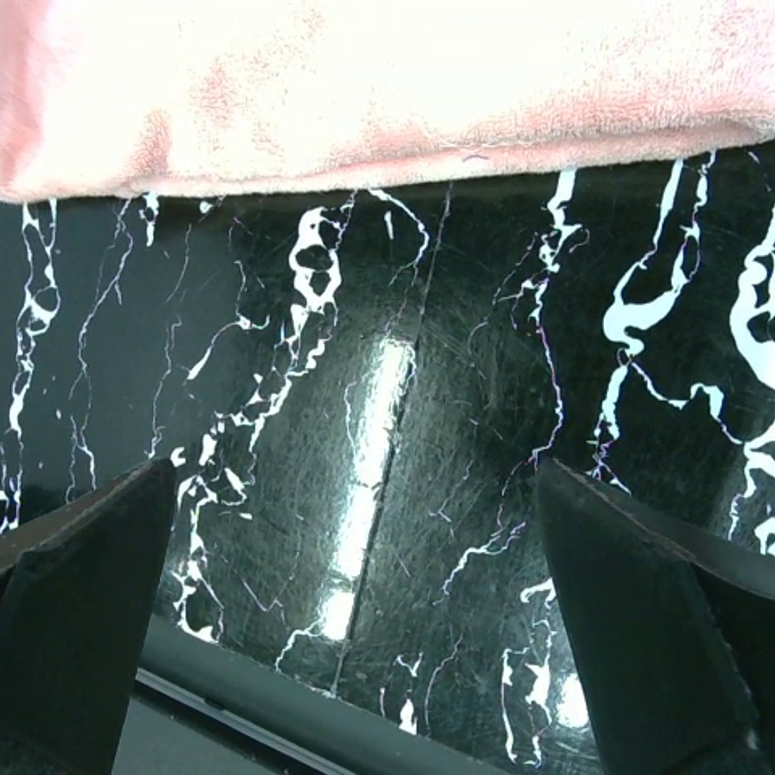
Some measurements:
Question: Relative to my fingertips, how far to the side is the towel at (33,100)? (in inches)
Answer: 5.7 in left

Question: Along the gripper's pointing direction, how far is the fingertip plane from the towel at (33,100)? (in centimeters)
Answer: ~20.2 cm

